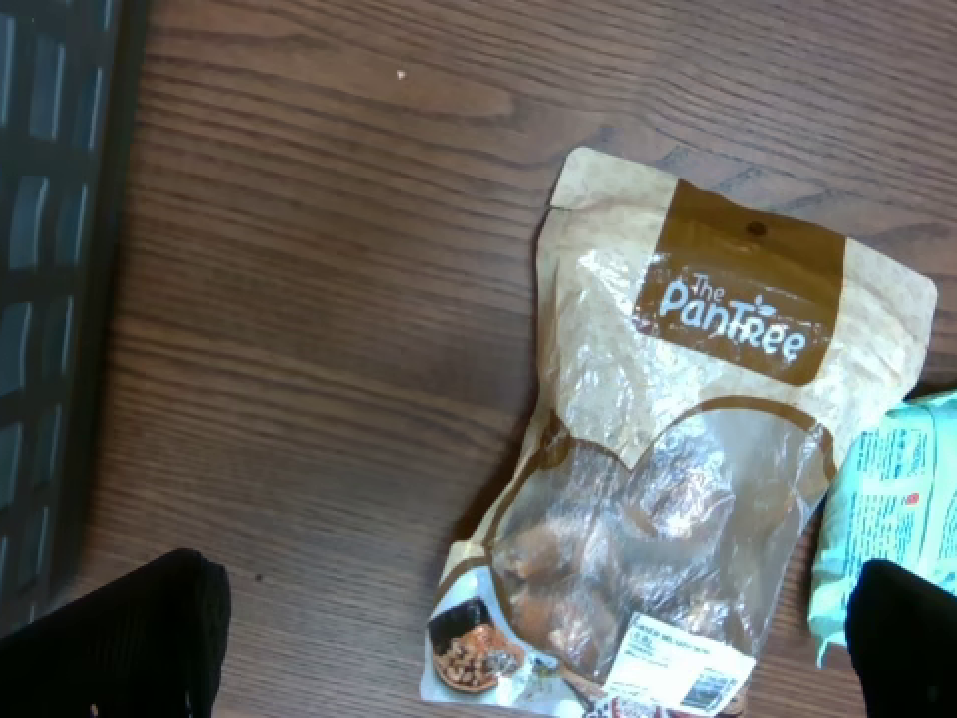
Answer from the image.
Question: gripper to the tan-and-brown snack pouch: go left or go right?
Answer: Easy: right.

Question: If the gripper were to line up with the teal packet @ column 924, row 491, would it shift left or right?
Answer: For the teal packet @ column 924, row 491, it's right.

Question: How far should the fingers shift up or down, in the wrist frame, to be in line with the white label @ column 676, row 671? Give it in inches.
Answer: Offset is 5.7 inches down.

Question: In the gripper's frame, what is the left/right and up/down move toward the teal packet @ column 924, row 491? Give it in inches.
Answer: It's 6.1 inches right and 3.4 inches down in the gripper's frame.

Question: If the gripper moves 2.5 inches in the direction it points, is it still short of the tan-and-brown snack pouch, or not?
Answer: yes

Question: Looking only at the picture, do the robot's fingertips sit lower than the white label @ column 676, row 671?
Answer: No.

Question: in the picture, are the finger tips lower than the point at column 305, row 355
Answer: Yes.

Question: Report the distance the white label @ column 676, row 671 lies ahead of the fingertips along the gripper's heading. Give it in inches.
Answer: About 3.9 inches along the axis.

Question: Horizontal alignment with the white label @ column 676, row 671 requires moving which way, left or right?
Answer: Right!

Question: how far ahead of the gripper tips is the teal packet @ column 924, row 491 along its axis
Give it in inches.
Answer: Still 5.3 inches.

